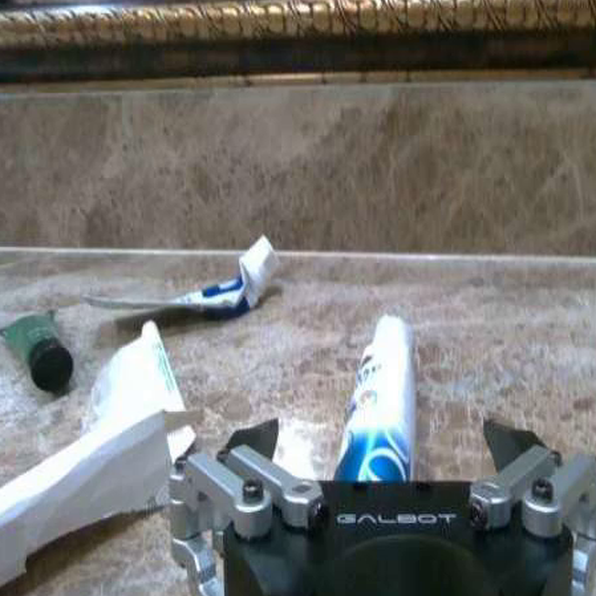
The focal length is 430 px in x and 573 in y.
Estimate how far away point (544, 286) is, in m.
0.366
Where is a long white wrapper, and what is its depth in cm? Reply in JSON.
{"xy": [65, 477], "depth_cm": 19.6}
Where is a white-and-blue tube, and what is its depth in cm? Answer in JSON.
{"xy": [376, 398], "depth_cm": 22.5}
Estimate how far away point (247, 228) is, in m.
0.435
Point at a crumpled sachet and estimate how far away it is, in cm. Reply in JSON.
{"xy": [217, 292], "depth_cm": 35.8}
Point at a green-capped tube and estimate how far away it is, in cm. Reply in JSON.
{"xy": [39, 349], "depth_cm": 28.8}
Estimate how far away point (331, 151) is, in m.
0.402
